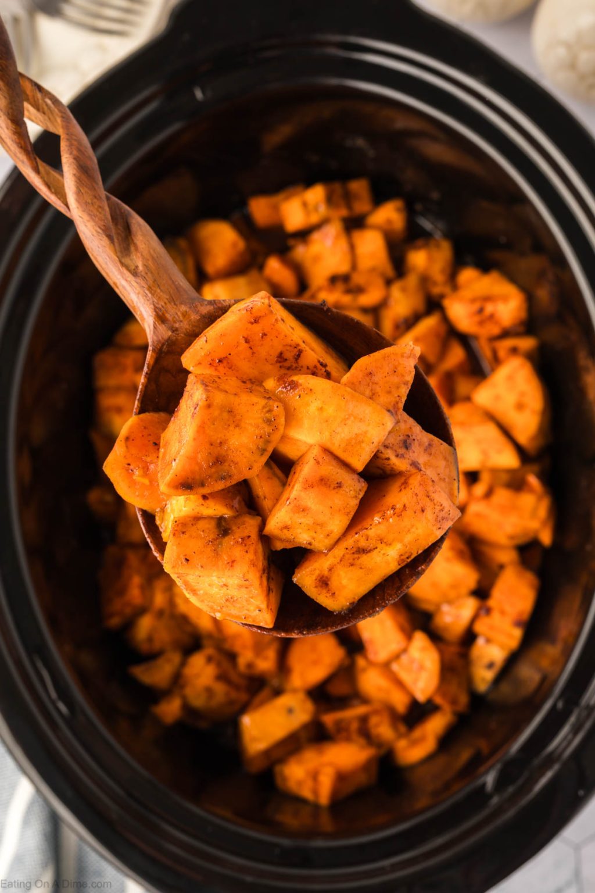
Query: Please estimate the real-world length of the cubed sweet potato located at (x=377, y=539), taking its longest visible dimension.
[A] 66 mm
[B] 40 mm
[C] 110 mm
[D] 24 mm
Result: B
Query: Width across the orange sweet potato cube located at (x=261, y=344), please.
Result: 21 mm.
Query: How far does the orange sweet potato cube located at (x=261, y=344) lie from the point of view of this shot?
[A] 506 mm
[B] 88 mm
[C] 158 mm
[D] 282 mm
Result: D
Query: From the cubed sweet potato located at (x=377, y=539), how far is the orange sweet potato cube located at (x=261, y=344)?
[A] 83 mm
[B] 54 mm
Result: B
